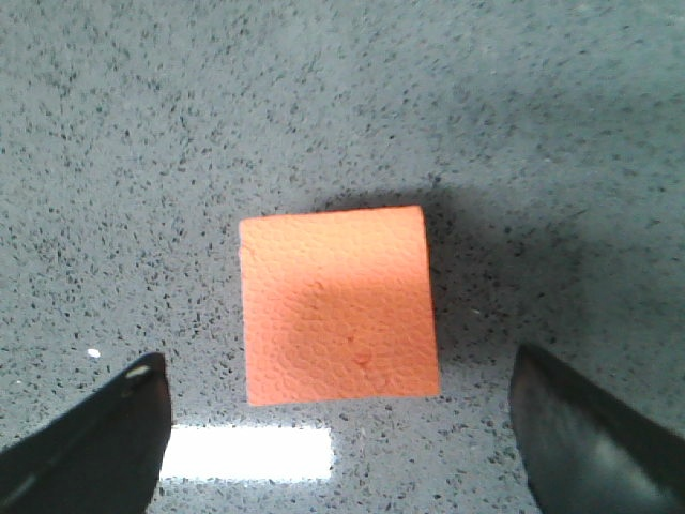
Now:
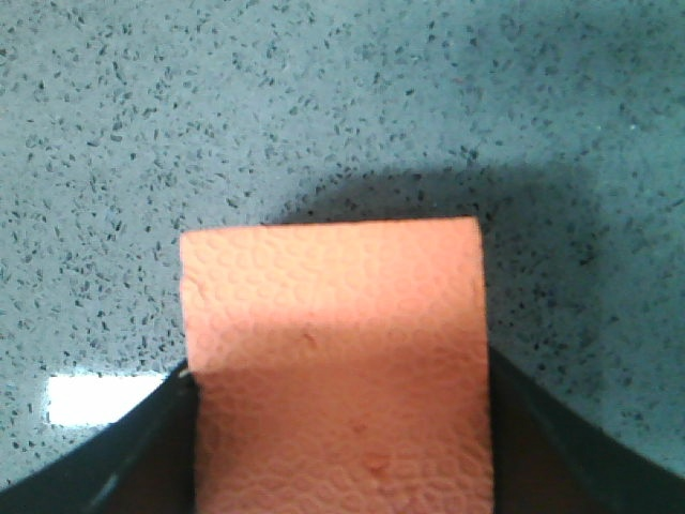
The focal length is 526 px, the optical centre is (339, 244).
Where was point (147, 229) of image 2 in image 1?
[202, 234]
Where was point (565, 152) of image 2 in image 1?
[501, 178]
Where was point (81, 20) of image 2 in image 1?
[158, 88]
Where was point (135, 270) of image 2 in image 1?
[193, 264]
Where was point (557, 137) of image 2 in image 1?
[495, 167]
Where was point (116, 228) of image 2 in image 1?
[179, 233]
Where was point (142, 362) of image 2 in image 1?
[196, 332]
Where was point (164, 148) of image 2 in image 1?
[216, 176]
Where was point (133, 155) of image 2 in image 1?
[193, 181]
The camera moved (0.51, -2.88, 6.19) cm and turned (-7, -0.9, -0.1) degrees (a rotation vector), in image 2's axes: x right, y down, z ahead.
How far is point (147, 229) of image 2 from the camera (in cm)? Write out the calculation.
Match in image 1: (202, 234)
Lens distortion: small
With the camera's turn undone = (202, 234) rotated by (7, 0.9, 0.1) degrees = (210, 169)
Parallax in x = 210 − 147 = 63 px
Pixels from centre = 210 − 339 = -129 px
Depth = (focal length × move right − pixels from centre × move ahead) ÷ parallax = (526 × 0.51 − (-129) × 6.19) ÷ 63 = (268.26 − (-798.51)) ÷ 63 = 1066.77 ÷ 63 = 16.9 cm
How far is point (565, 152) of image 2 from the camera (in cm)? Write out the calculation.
Match in image 1: (501, 178)
Lens distortion: small
With the camera's turn undone = (501, 178) rotated by (7, 0.9, 0.1) degrees = (514, 111)
Parallax in x = 514 − 565 = -51 px
Pixels from centre = 514 − 339 = 175 px
Depth = (focal length × move right − pixels from centre × move ahead) ÷ parallax = (526 × 0.51 − 175 × 6.19) ÷ (-51) = (268.26 − 1083.25) ÷ (-51) = -814.99 ÷ (-51) = 16.0 cm
